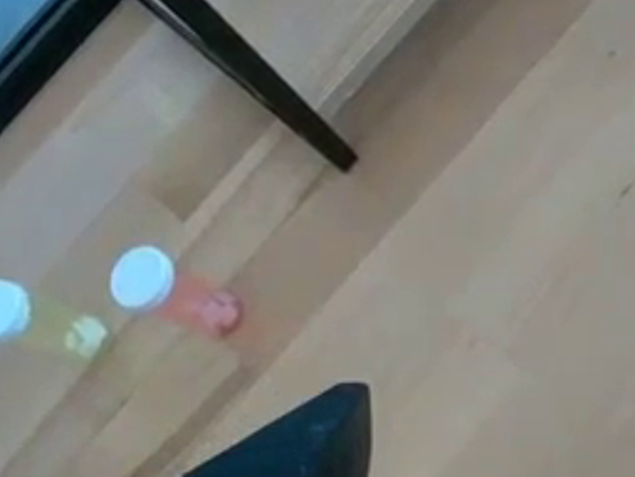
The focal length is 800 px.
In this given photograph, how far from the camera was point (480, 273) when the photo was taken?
1.137 ft

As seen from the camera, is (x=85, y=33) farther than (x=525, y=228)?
Yes

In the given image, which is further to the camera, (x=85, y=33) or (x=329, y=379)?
(x=85, y=33)

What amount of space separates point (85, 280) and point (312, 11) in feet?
0.609

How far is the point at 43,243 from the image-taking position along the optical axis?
0.471m

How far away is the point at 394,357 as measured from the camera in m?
0.353

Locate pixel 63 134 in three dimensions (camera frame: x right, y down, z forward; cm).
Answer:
(-13.8, -5.7, 49.2)

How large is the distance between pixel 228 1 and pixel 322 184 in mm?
97

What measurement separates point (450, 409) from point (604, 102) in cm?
15.3

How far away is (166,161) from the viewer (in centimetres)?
45.1

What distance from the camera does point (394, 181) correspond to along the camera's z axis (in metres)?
0.383

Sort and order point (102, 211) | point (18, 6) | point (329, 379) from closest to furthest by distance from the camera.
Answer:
point (329, 379) → point (102, 211) → point (18, 6)

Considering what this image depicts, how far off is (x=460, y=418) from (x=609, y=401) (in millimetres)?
63

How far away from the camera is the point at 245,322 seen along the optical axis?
1.296 ft

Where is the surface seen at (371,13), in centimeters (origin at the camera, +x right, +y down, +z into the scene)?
(2.6, -9.9, 36.4)

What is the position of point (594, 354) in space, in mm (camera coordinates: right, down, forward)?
(113, 47, 310)

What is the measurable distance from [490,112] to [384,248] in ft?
0.265

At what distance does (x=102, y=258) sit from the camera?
1.473ft

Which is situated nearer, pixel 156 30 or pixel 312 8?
pixel 312 8

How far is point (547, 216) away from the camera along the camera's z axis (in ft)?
1.118

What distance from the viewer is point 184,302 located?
366mm

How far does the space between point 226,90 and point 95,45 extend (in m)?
0.102

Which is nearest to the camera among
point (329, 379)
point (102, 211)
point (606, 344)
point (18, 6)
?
point (606, 344)
